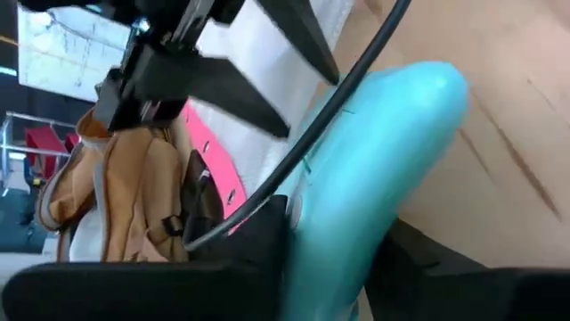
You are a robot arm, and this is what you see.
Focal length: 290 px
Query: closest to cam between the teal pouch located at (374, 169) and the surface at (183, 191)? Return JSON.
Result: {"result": "teal pouch located at (374, 169)"}
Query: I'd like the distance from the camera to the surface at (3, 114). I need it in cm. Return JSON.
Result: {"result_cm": 317.6}
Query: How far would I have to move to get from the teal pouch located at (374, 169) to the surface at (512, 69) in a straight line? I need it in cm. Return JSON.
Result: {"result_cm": 7.6}
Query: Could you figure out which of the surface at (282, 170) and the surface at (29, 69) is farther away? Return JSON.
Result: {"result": "surface at (29, 69)"}
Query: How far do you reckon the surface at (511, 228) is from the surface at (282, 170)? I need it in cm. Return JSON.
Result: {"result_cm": 7.8}
